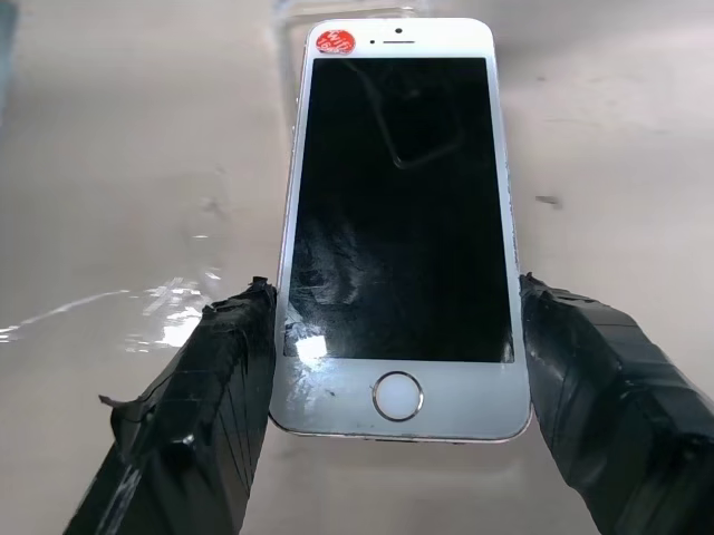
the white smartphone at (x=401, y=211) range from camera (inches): 4
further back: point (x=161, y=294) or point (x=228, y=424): point (x=161, y=294)
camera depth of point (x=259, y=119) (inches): 6
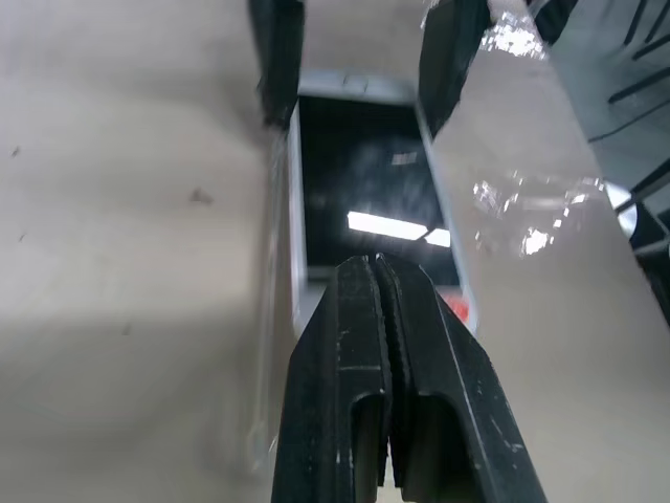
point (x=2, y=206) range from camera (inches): 5
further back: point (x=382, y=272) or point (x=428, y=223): point (x=428, y=223)
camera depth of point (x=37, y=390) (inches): 4
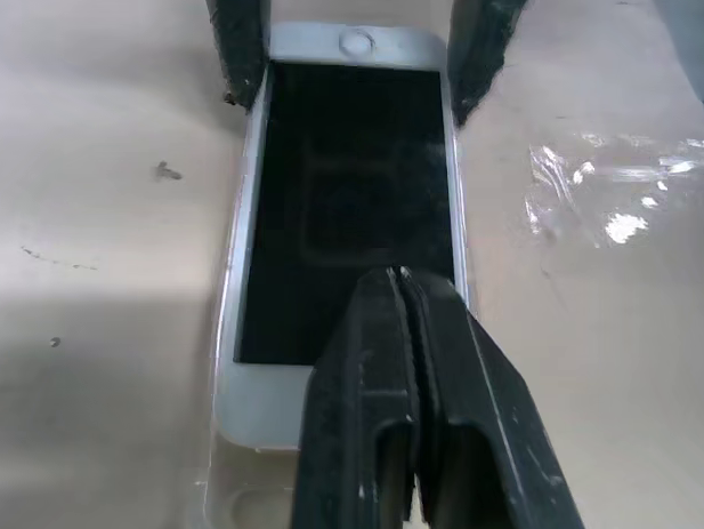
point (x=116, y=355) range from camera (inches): 4
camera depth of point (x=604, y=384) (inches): 4
